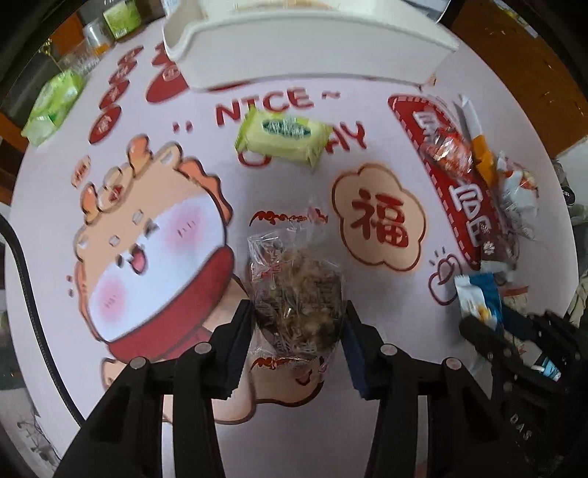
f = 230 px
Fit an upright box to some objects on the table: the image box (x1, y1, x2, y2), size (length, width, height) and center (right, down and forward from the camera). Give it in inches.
- green snack packet: [235, 106, 333, 168], [2.7, 1.7, 0.7], [-0.3, -3.2, 6.7] in

